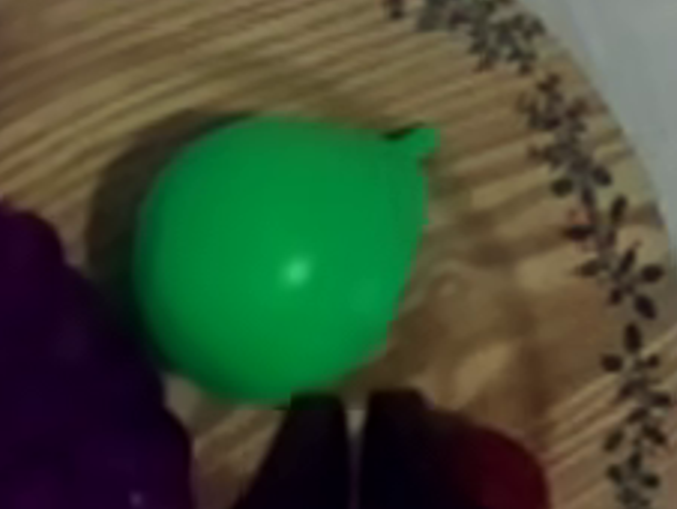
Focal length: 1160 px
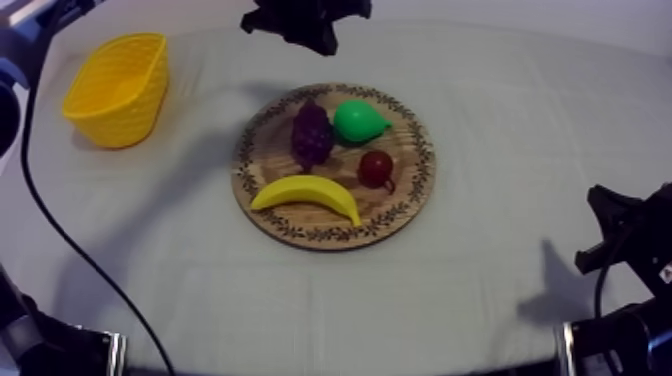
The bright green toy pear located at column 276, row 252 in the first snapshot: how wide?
6.8 cm
